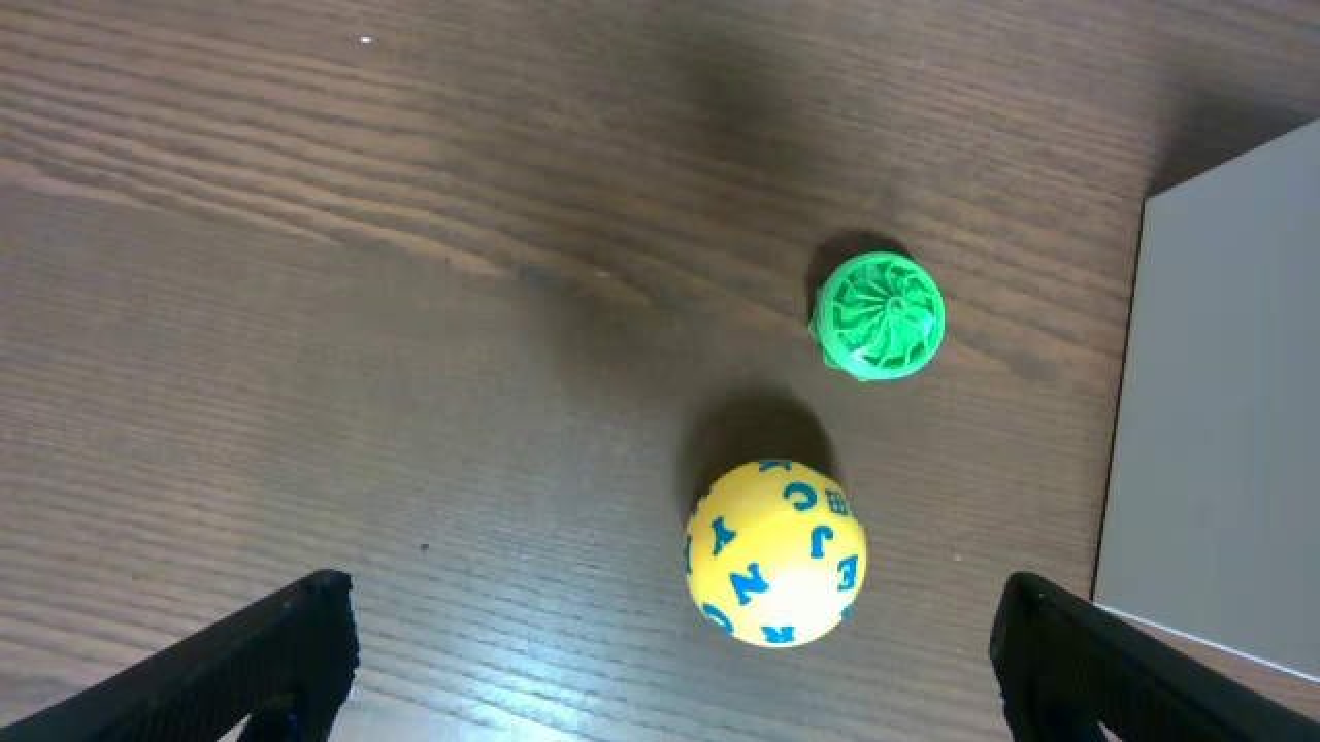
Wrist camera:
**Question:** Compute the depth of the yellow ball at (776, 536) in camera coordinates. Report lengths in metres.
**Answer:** 0.219 m.

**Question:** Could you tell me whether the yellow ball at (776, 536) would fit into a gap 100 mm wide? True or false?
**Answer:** True.

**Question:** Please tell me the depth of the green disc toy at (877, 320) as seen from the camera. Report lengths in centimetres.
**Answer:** 26.4 cm.

